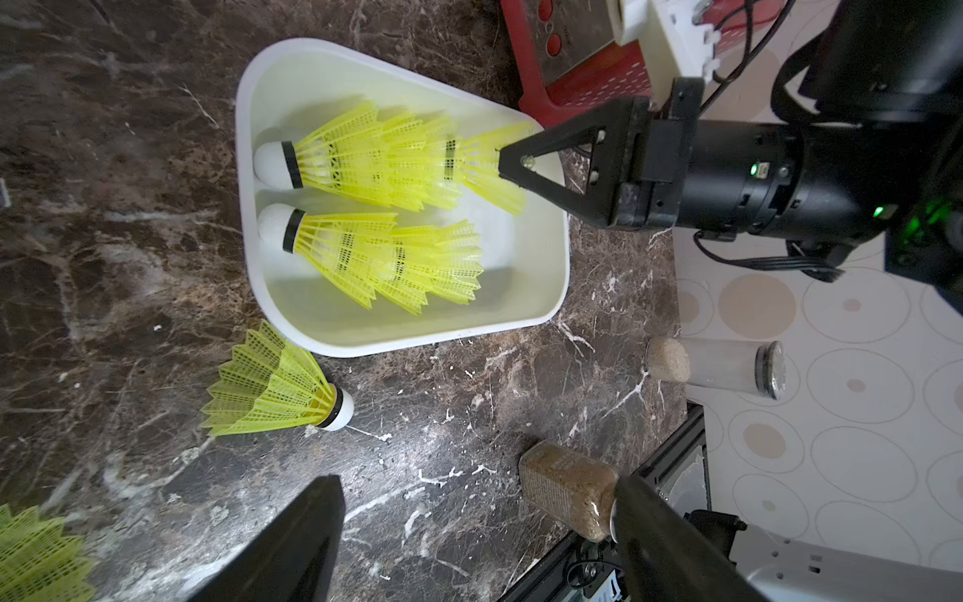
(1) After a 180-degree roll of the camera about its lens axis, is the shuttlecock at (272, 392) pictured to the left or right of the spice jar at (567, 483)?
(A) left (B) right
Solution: B
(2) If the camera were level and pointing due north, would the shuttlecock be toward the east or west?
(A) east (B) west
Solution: B
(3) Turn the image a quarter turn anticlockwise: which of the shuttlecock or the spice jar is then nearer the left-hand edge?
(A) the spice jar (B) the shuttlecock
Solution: B
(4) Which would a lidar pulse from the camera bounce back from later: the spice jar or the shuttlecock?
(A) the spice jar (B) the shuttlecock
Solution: A
